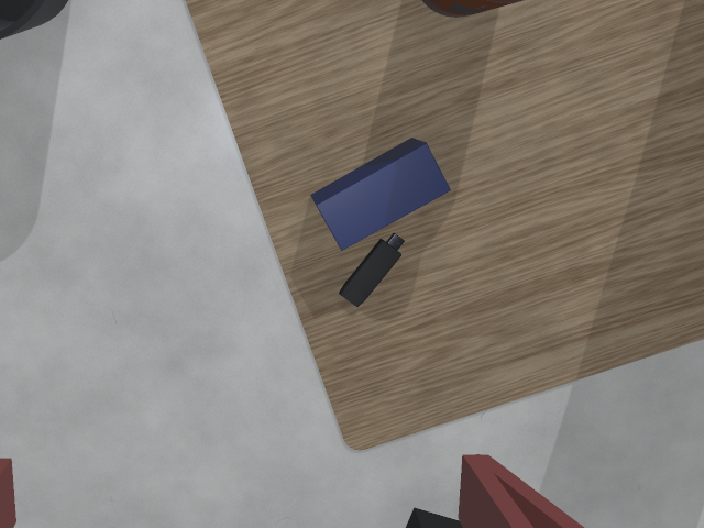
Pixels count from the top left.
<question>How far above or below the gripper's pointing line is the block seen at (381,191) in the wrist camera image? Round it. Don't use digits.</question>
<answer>up: two centimetres</answer>
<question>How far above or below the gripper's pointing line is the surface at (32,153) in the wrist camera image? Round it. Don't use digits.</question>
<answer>up: three centimetres</answer>
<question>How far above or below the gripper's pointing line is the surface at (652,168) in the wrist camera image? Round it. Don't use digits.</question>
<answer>up: three centimetres</answer>
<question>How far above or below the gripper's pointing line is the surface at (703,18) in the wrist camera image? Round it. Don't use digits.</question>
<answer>up: eleven centimetres</answer>
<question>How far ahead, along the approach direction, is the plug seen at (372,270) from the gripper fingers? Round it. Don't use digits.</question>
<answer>thirty centimetres</answer>
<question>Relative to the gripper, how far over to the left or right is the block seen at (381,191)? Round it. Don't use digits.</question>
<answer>right: seven centimetres</answer>
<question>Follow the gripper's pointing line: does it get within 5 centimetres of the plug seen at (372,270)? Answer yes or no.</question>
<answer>no</answer>
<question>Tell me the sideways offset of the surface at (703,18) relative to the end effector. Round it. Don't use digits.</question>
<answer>right: twenty-five centimetres</answer>
